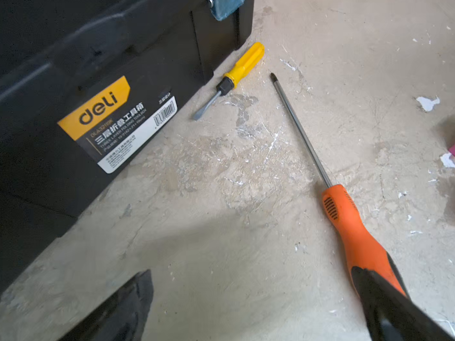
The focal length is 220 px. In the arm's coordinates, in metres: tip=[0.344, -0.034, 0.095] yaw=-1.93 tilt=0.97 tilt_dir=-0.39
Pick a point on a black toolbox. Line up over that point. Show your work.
Black toolbox: pixel (83, 55)
Where the gripper would land: (254, 285)
Offset right in the image ≈ -0.096 m
Offset up in the image ≈ 0.104 m
Image right, in the arm's axes = (cos(yaw), sin(yaw)) = (cos(-1.93), sin(-1.93)) = (-0.352, -0.936)
Image up, in the arm's axes = (-sin(yaw), cos(yaw)) = (0.936, -0.352)
Move = offset right * image right + offset up * image up = -0.096 * (-0.352, -0.936) + 0.104 * (0.936, -0.352) = (0.131, 0.053) m
Target = tip + move = (0.344, -0.034) + (0.131, 0.053) = (0.475, 0.019) m
Distance to move = sqrt(0.131^2 + 0.053^2) = 0.141 m
Already lined up (within 0.02 m)? 0.141 >= 0.02, so no
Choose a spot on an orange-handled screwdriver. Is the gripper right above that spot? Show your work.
Orange-handled screwdriver: pixel (367, 255)
Where the gripper would land: (254, 285)
Offset right in the image ≈ 0.082 m
Offset up in the image ≈ 0.017 m
Image right, in the arm's axes = (cos(yaw), sin(yaw)) = (cos(-1.93), sin(-1.93)) = (-0.352, -0.936)
Image up, in the arm's axes = (-sin(yaw), cos(yaw)) = (0.936, -0.352)
Move = offset right * image right + offset up * image up = 0.082 * (-0.352, -0.936) + 0.017 * (0.936, -0.352) = (-0.013, -0.083) m
Target = tip + move = (0.344, -0.034) + (-0.013, -0.083) = (0.331, -0.117) m
Distance to move = sqrt((-0.013)^2 + (-0.083)^2) = 0.084 m
Lined up (within 0.02 m)? 0.084 >= 0.02, so no
